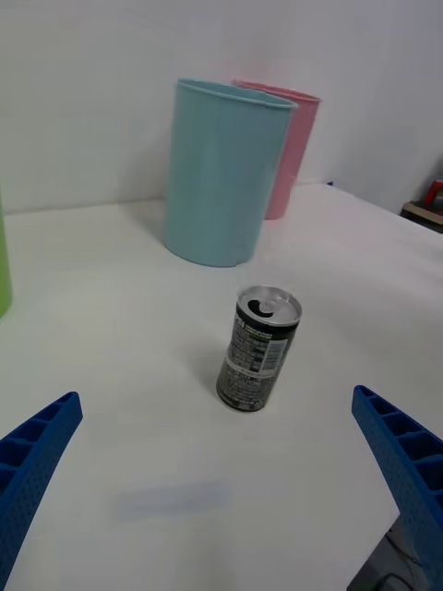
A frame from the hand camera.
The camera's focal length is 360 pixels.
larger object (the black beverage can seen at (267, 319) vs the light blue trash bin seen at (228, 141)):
the light blue trash bin
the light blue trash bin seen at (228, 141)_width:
140 mm
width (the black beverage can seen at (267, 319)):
45 mm
